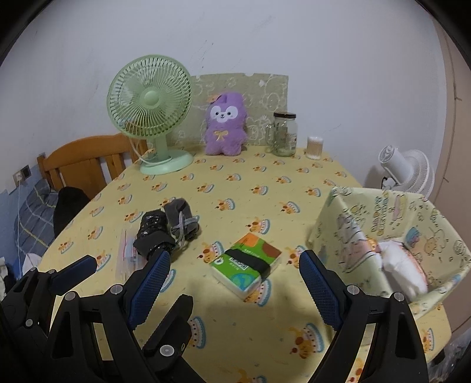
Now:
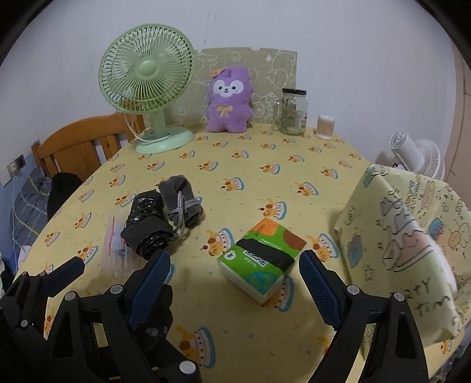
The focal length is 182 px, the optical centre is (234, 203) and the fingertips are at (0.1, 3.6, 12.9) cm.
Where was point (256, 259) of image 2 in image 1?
[238, 264]
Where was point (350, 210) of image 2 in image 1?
[319, 225]
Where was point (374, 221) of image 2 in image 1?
[333, 233]
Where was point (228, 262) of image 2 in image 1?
[217, 266]
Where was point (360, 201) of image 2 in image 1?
[325, 217]
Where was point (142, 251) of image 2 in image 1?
[150, 257]
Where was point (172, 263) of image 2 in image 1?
[173, 267]
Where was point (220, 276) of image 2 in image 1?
[212, 278]
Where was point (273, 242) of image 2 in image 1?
[253, 252]
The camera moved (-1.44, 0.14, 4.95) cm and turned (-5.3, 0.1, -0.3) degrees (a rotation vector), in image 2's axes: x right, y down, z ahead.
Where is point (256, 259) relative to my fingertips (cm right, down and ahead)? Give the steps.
Match in image 1: (238, 264)
Lens distortion: small
Corrected for the turn = (238, 264) rotated by (5.3, -0.1, 0.3) degrees = (237, 246)
Disparity in x = 237 − 256 = -19 px
Pixels from centre = 237 − 234 = 3 px
Depth = (focal length × move right − pixels from centre × move ahead) / disparity = (182 × (-1.44) − 3 × 4.95) / (-19) = (-262.08 − 14.85) / (-19) = -276.93 / (-19) = 14.6 cm
Right of the camera ≈ 1.8 cm
Down from the camera ≈ 4.8 cm
From the fingertips = (right, down, depth) − fingertips = (1.8, 4.8, 14.6) − (0.1, 3.6, 12.9) = (1.7, 1.2, 1.7) cm
Would closing now pinch that exact spot? maybe
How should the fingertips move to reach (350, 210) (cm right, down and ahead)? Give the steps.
Match in image 1: (319, 225)
Lens distortion: too large to triangulate
Depth by eye ≈ 15.7 cm
Right of the camera ≈ 11.8 cm
Down from the camera ≈ 0.8 cm
From the fingertips = (right, down, depth) − fingertips = (11.8, 0.8, 15.7) − (0.1, 3.6, 12.9) = (11.7, -2.8, 2.8) cm
Would closing now pinch that exact spot? no
